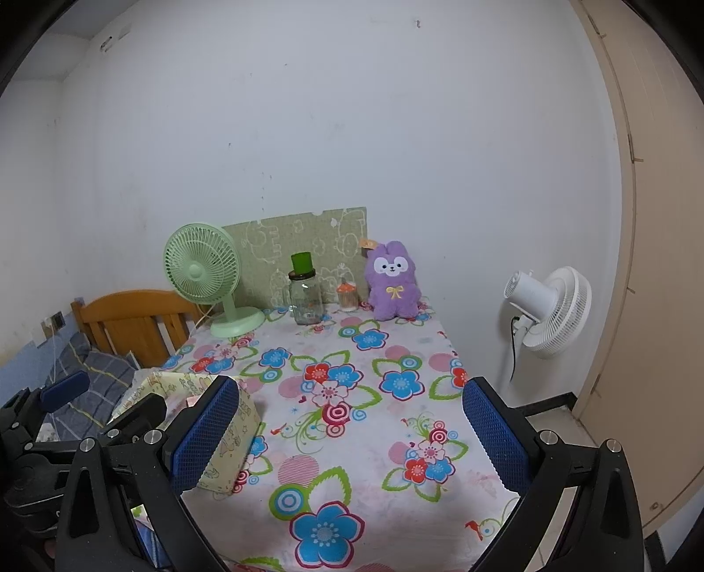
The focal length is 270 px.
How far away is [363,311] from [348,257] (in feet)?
0.549

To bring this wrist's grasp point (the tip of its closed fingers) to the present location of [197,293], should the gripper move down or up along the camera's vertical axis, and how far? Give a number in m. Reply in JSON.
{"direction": "up", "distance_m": 0.056}

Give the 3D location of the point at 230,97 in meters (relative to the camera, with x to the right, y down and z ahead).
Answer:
(-0.366, -0.626, 0.595)

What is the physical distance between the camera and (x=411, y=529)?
0.217 metres

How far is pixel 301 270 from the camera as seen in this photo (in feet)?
2.205

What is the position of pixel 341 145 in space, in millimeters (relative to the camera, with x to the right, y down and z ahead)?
(-22, -435, 666)

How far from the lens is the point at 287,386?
1.597ft

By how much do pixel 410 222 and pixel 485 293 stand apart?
13.60 inches

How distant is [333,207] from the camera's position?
29.06 inches

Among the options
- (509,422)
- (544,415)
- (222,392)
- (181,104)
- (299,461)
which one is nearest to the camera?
(509,422)

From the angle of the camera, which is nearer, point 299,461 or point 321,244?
point 299,461

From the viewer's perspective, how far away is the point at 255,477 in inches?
11.78

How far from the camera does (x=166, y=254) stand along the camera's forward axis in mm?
566

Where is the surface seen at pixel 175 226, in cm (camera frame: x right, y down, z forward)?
(-58.8, -25.3, 75.6)

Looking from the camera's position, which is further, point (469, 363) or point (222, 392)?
point (469, 363)

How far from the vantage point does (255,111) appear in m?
0.621

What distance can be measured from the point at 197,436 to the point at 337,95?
2.704ft

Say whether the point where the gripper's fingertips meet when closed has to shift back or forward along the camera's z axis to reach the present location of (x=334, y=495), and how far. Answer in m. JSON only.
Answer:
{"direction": "forward", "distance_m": 0.144}

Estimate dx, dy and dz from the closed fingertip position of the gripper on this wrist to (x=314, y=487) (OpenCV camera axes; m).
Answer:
(-0.046, 0.201, 0.156)

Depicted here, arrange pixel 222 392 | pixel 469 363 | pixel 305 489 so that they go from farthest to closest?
pixel 469 363 → pixel 305 489 → pixel 222 392

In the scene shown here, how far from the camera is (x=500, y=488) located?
238mm

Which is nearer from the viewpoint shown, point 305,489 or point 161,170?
point 305,489

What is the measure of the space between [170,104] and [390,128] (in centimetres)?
75.2

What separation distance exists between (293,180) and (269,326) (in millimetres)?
421

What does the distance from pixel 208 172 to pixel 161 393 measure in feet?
2.145

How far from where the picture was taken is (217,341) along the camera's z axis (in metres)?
0.672

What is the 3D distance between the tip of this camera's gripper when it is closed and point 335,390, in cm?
35.8
